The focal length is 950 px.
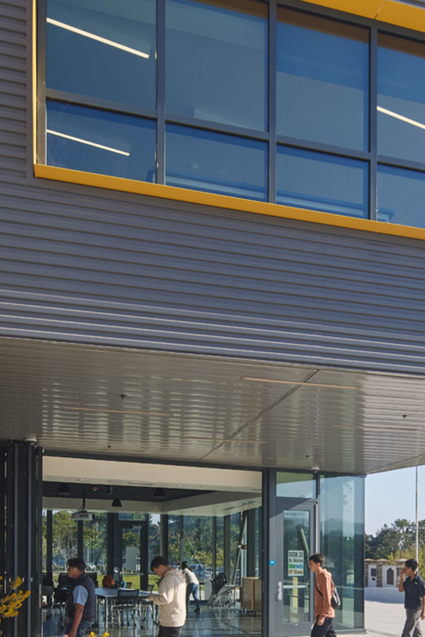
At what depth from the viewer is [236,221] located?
8.20 m

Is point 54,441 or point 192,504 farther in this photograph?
point 192,504

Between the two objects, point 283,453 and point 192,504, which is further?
point 192,504

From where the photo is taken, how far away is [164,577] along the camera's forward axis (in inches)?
454

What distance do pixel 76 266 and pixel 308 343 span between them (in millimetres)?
2153

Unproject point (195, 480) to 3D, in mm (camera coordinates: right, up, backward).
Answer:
(-313, -3221, -19565)

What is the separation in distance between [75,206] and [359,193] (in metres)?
2.67

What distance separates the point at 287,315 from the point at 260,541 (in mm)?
11097

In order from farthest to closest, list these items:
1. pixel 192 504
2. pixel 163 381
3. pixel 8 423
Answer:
pixel 192 504 > pixel 8 423 > pixel 163 381

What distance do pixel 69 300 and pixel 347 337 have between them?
2511 mm

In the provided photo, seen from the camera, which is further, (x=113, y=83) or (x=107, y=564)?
(x=107, y=564)

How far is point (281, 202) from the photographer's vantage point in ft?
27.6

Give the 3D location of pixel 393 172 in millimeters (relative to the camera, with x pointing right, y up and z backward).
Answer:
(1720, 1387, -8849)

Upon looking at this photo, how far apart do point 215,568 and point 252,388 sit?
13832 millimetres

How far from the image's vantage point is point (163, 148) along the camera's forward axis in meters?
7.98

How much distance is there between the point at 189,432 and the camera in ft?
46.7

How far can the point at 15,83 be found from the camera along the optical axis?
756 cm

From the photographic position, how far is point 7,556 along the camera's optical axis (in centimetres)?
1506

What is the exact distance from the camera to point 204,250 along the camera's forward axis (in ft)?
26.6

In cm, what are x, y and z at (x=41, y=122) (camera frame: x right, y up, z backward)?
(-135, 156, -764)

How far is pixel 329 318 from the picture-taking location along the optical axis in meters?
8.49

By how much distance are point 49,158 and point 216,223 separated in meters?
1.48

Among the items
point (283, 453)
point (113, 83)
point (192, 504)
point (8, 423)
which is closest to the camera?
point (113, 83)
